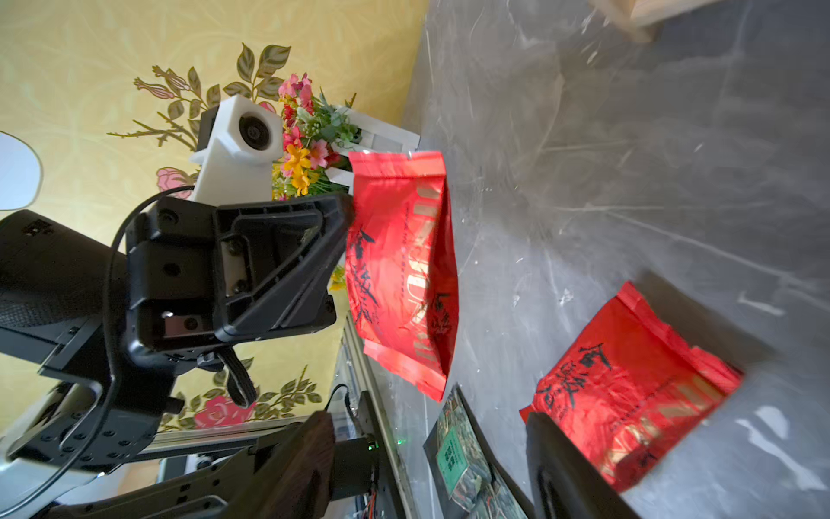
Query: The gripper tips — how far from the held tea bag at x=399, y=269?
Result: 55 mm
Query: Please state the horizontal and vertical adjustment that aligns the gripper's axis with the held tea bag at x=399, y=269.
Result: left by 11 mm / up by 31 mm
